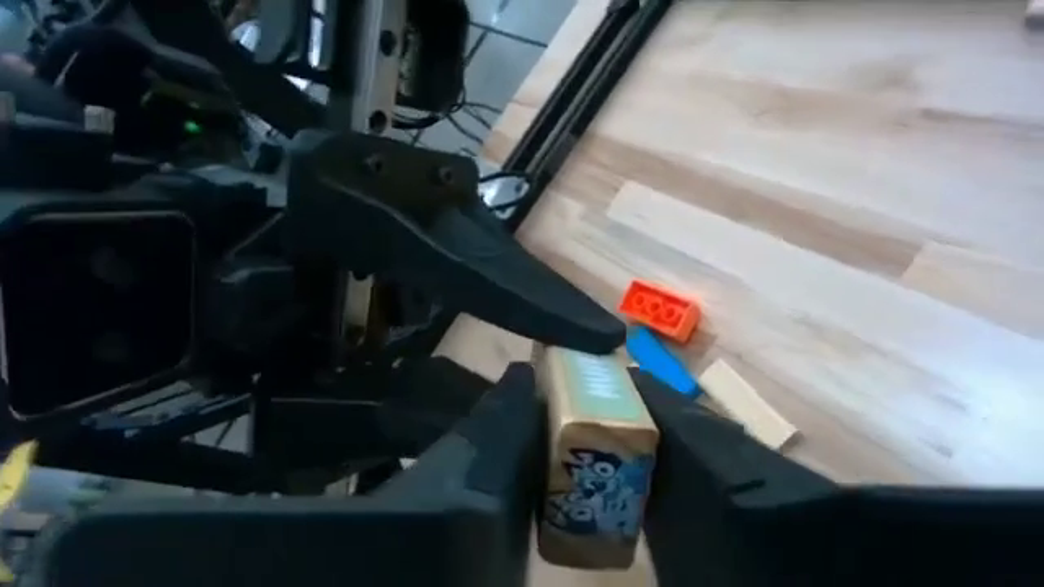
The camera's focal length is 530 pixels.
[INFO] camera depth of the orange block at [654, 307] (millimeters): 423
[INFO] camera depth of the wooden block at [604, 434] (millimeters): 80
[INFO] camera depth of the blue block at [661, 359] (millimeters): 410
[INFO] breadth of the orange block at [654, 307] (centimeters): 3.2
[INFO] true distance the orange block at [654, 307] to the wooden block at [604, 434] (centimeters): 35.4
